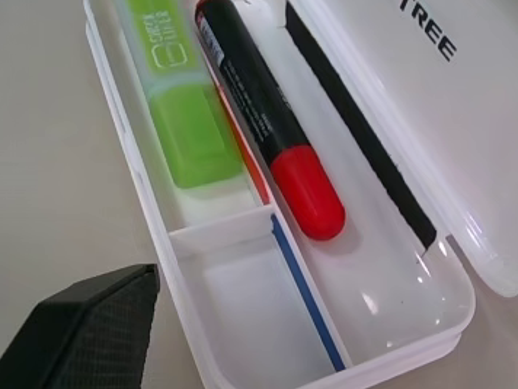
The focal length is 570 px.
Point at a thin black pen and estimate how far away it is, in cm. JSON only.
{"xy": [361, 121], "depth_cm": 22.6}
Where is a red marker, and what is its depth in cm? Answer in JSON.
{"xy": [267, 109], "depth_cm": 22.1}
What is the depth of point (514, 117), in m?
0.160
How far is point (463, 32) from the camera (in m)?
0.170
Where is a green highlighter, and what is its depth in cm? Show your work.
Location: (173, 86)
Opposite edges: (138, 75), (199, 53)
Size in pixels = sqrt((199 - 138)^2 + (75 - 53)^2) = 65 px
Actual size: about 2.7 cm
Depth = focal length * actual size / size in pixels = 570 * 2.7 / 65 = 23.7 cm
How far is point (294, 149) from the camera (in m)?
0.211
